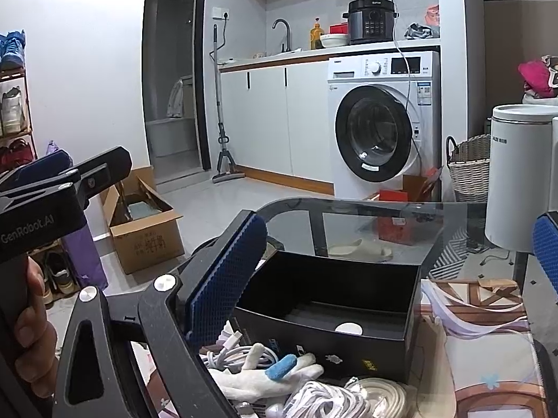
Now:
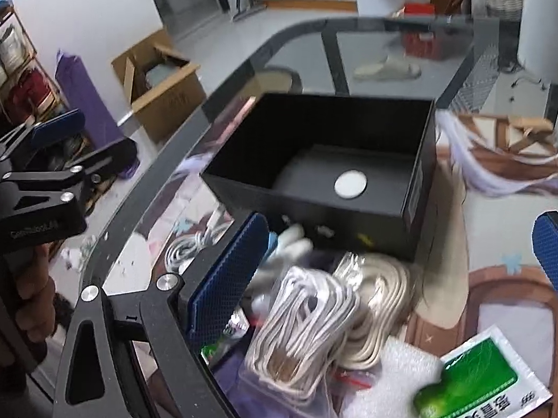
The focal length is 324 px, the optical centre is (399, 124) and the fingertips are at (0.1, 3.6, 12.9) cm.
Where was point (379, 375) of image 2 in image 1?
out of view
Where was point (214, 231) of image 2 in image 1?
[229, 351]
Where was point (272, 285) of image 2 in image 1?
[288, 397]
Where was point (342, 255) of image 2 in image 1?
[348, 380]
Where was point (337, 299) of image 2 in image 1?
[351, 403]
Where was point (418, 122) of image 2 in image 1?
[406, 284]
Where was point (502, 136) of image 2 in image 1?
[475, 295]
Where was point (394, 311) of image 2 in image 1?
out of view
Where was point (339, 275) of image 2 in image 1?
[349, 389]
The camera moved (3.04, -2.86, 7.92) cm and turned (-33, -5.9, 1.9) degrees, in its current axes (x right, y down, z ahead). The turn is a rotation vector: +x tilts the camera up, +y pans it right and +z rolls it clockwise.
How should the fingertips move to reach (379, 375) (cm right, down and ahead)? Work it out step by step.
In image 1: out of view, so can't triangulate
Estimated depth ≈ 16.7 cm
Right of the camera ≈ -1.4 cm
Down from the camera ≈ 16.7 cm
Offset = (right, down, depth) − fingertips = (-1.4, 16.7, 16.7) − (0.1, 3.6, 12.9) = (-1.5, 13.1, 3.8) cm
Is that point where the fingertips would close? no
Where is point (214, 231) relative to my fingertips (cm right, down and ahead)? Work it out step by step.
In image 1: (229, 351)
Lens distortion: too large to triangulate
Estimated depth ≈ 23.0 cm
Right of the camera ≈ -15.7 cm
Down from the camera ≈ 9.0 cm
Offset = (right, down, depth) − fingertips = (-15.7, 9.0, 23.0) − (0.1, 3.6, 12.9) = (-15.8, 5.4, 10.1) cm
Is that point where the fingertips would close? no
